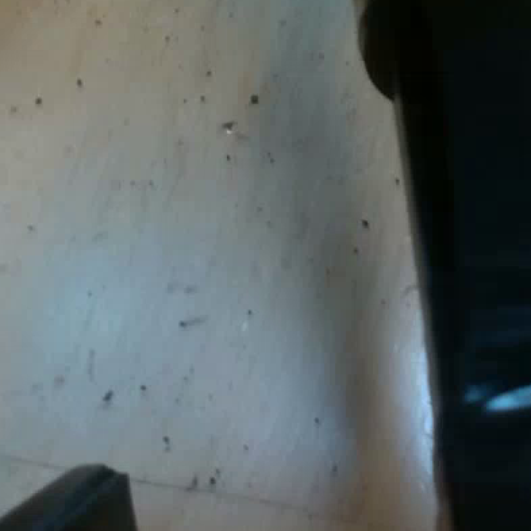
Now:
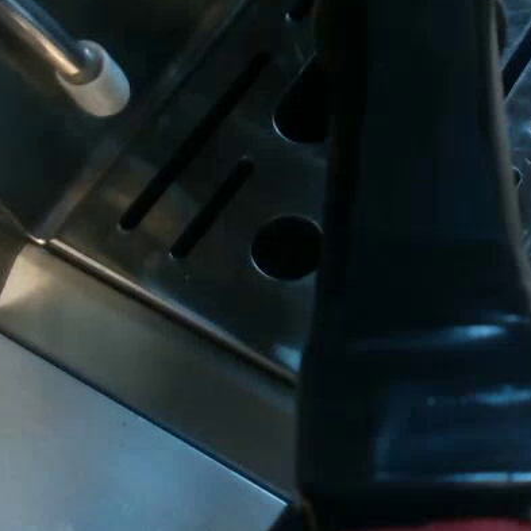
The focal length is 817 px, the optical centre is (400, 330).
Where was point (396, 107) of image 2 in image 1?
moved
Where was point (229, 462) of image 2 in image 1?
out of view
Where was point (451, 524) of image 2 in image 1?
moved
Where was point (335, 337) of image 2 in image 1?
moved
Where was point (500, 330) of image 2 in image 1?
moved
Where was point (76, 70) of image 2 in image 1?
out of view
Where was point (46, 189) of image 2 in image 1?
out of view
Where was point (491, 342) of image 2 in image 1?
moved
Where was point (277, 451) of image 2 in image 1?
out of view
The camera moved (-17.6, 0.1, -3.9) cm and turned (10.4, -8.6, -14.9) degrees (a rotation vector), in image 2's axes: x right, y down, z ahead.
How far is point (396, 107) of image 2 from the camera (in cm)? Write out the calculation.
In image 1: it moved, so can't triangulate
Depth ≈ 9.3 cm
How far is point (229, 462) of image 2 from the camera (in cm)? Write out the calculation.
In image 1: out of view, so can't triangulate
Depth ≈ 19.4 cm
